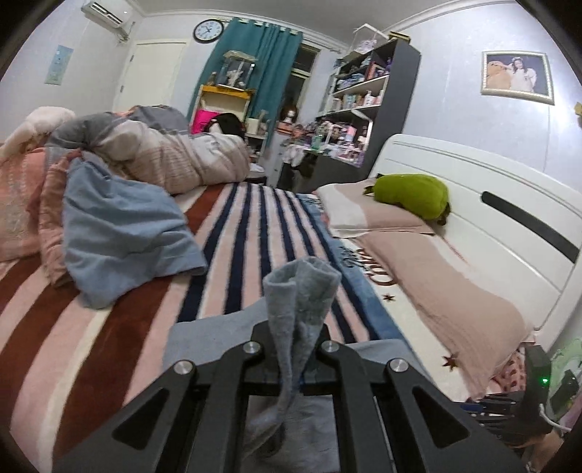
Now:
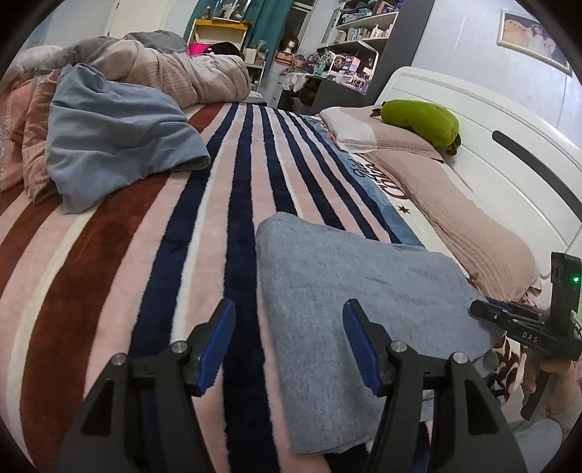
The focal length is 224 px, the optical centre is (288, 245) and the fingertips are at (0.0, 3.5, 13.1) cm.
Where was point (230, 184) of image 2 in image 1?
[224, 292]
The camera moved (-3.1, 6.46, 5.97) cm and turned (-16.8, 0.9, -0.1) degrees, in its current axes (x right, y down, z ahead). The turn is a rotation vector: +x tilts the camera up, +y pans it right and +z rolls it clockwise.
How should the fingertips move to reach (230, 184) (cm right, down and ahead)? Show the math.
Same point in image 1: (224, 292)
Lens distortion: too large to triangulate
Depth ≈ 33.5 cm
Right of the camera ≈ -9.2 cm
Down from the camera ≈ -9.6 cm
Offset = (right, down, depth) − fingertips = (-9.2, -9.6, 33.5) − (0.0, 3.5, 13.1) = (-9.2, -13.1, 20.4) cm
Between the fingers? no
